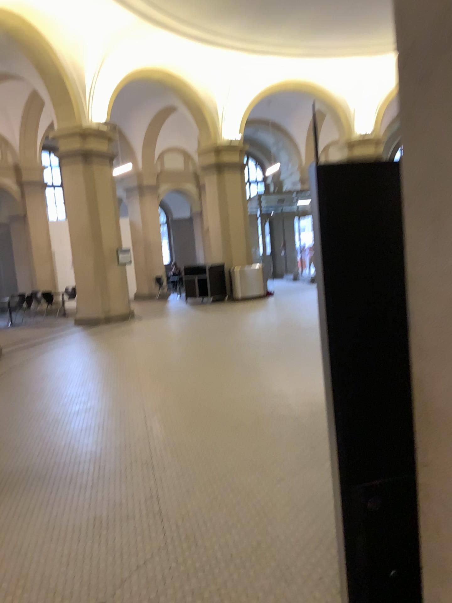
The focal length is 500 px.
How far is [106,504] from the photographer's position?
3166 millimetres

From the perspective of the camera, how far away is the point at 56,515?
3.07m

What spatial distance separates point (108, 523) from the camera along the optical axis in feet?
9.64

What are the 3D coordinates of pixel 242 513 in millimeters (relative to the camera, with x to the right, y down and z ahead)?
(90, 1242, 2914)

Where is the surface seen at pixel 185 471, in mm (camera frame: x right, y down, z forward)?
(-290, 1213, 3551)

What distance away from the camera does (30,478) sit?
12.0ft

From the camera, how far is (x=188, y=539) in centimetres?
270

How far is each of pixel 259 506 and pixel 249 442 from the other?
3.29 feet

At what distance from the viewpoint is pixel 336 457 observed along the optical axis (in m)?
1.80

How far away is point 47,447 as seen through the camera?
4.21 m

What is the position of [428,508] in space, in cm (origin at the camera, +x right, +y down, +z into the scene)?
(45, 47, 112)

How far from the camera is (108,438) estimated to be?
432 centimetres

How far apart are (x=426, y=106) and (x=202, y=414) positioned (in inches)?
161

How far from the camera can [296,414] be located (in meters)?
4.58
